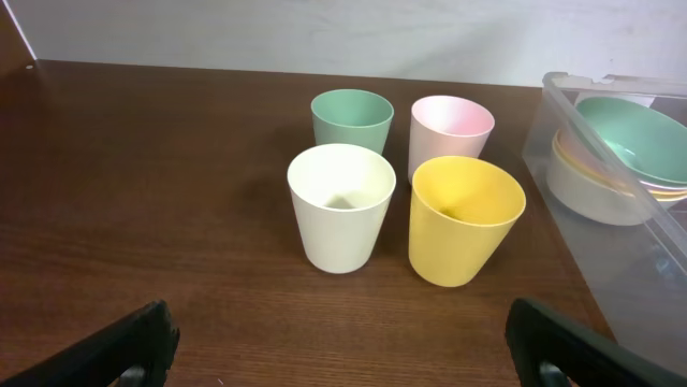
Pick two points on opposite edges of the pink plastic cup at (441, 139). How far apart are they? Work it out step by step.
Actual size ≈ 6.8 cm
Edges: (410, 138), (484, 142)
Size in the image = √((484 - 410)² + (142 - 138)²) = 74 px
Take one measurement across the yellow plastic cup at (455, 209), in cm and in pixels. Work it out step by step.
Actual size ≈ 10.2 cm
Edges: (413, 268), (489, 164)
Size in the image = √((489 - 413)² + (268 - 164)²) = 129 px
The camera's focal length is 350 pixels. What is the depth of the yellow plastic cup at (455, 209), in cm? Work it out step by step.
Distance from the camera = focal length · actual size / size in the image = 350 · 10.2 / 129 = 27.7 cm
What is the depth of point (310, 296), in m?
0.272
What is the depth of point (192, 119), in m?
0.470
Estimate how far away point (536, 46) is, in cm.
55.2
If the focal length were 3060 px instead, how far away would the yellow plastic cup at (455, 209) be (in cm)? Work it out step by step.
Distance from the camera = focal length · actual size / size in the image = 3060 · 10.2 / 129 = 242.0 cm
